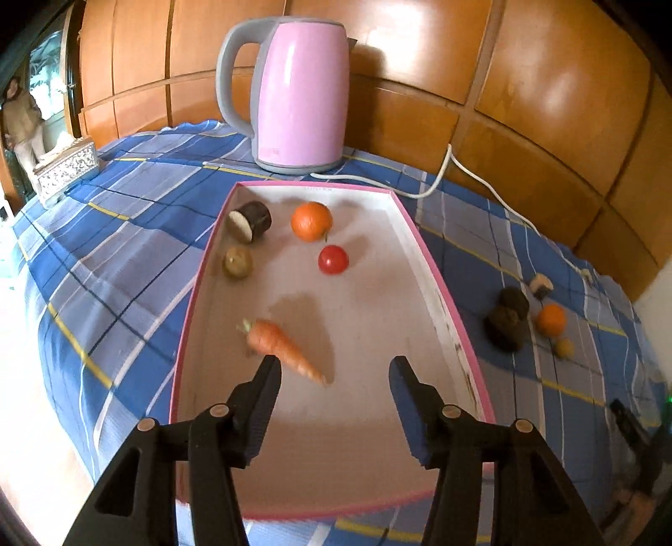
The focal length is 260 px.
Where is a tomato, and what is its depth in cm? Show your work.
Location: (333, 259)
Edges: (318, 260), (349, 260)
Size in pixels = 349 - 318 = 31 px
Real size ~ 2.6 cm
Distance = focal length * real size / size in pixels = 260 * 2.6 / 31 = 21.8 cm
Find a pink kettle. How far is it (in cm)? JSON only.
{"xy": [300, 95], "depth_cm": 26.3}
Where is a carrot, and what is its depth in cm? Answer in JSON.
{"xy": [279, 347], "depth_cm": 16.0}
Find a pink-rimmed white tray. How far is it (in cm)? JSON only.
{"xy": [433, 271], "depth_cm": 21.3}
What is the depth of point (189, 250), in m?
0.229
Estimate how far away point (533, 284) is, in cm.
28.5
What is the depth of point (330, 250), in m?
0.216
